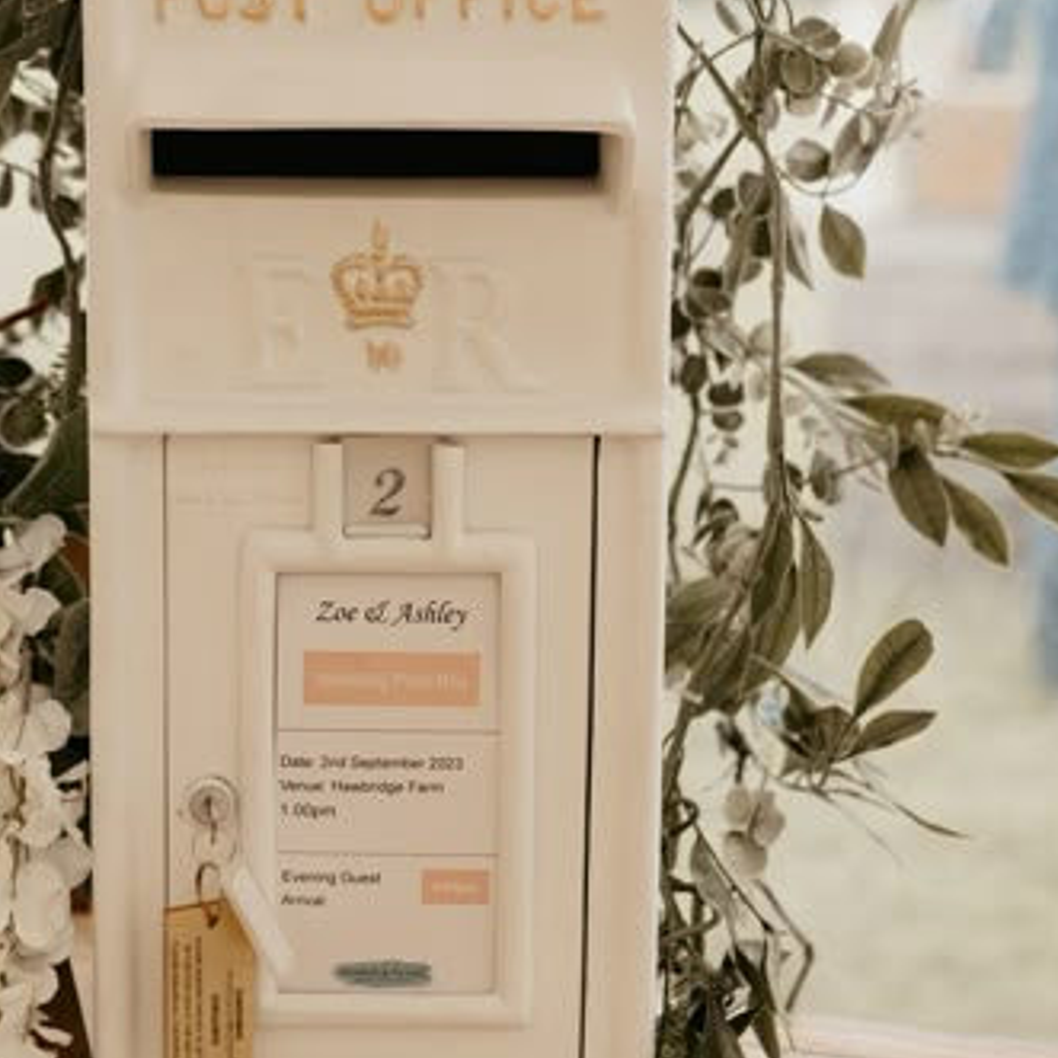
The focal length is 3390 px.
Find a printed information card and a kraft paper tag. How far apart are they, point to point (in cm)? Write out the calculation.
Printed information card: pixel (388, 781), depth ≈ 142.9 cm
Kraft paper tag: pixel (209, 1021), depth ≈ 143.5 cm
Offset in the image plane ≈ 12.7 cm
Depth offset = 143.5 - 142.9 = 0.6 cm
Straight-line distance = √(offset in the image plane² + depth offset²) = √(12.7² + 0.6²) = 12.7 cm
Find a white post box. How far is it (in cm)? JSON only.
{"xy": [375, 548], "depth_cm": 141.3}
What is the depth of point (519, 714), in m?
1.422
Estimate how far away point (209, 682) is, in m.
1.427
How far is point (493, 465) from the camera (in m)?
1.411
